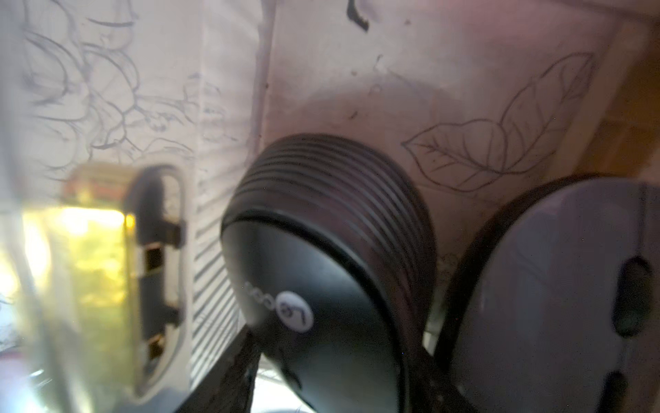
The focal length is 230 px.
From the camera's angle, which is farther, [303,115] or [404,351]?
[303,115]

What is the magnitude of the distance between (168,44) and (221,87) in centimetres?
2.0

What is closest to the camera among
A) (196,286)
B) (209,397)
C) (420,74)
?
(209,397)

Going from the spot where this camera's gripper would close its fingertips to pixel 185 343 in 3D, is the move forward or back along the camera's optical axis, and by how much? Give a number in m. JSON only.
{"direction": "forward", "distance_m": 0.024}

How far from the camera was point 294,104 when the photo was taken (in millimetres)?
83

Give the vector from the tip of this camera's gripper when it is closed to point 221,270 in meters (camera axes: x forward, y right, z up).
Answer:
(0.010, -0.047, 0.022)

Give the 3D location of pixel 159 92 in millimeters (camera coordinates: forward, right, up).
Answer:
(82, -58, 36)

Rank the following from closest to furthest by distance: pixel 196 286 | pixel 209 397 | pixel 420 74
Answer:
pixel 209 397 → pixel 420 74 → pixel 196 286

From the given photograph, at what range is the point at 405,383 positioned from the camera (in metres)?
0.066

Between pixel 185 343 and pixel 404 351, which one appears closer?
pixel 404 351

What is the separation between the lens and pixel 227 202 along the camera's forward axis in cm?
9.4

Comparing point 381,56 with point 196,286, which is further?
point 196,286

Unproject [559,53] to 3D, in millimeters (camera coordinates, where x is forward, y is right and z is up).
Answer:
(78, 80, 47)

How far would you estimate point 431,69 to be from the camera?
80 mm

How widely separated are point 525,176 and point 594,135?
2.6cm

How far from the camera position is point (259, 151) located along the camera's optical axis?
0.290 ft

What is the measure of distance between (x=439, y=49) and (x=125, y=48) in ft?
0.344

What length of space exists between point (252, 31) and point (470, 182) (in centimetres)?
9.5

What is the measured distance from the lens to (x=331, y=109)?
0.084 meters

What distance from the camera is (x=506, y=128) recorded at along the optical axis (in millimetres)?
86

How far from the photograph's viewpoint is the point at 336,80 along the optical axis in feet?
0.265

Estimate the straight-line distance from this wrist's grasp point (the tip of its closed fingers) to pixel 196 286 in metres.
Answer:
0.063

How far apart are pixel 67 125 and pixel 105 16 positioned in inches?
1.55

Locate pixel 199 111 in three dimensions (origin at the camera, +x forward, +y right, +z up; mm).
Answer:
(84, -45, 31)

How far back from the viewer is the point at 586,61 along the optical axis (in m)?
0.079

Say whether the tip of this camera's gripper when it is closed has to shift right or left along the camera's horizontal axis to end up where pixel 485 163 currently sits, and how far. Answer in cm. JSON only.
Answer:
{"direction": "right", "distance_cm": 6.2}

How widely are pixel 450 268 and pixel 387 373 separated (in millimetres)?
59
